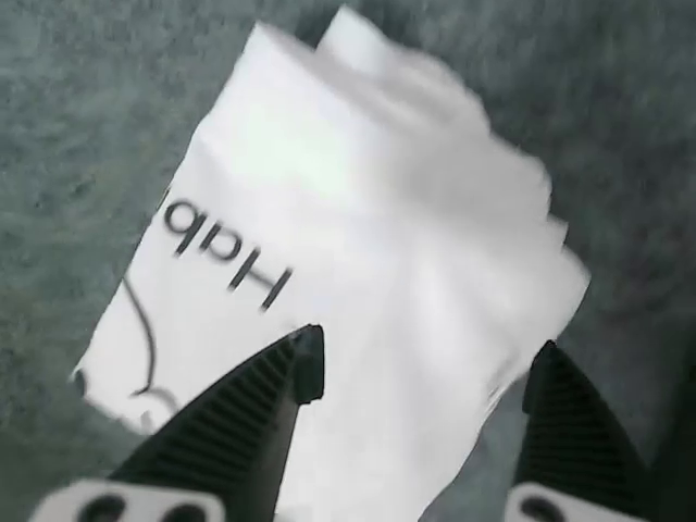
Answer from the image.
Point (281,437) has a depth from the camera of 10 centimeters.
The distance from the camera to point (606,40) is 18 centimeters.
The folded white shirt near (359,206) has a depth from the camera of 20 centimeters.
